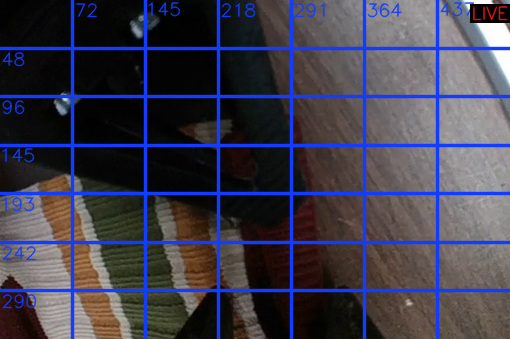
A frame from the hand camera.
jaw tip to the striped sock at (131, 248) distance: 5.8 centimeters
